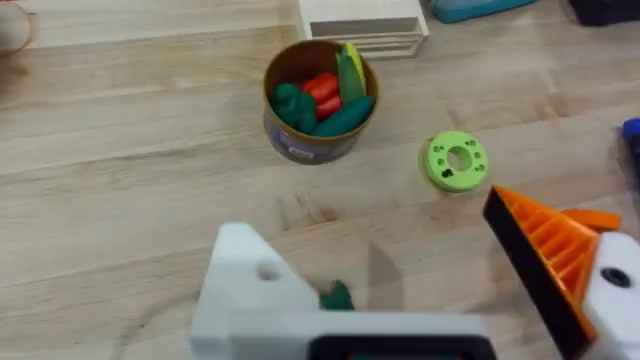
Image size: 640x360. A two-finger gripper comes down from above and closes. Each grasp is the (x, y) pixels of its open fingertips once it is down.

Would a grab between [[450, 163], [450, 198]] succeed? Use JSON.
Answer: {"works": true}

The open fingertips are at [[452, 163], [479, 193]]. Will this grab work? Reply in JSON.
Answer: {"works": true}

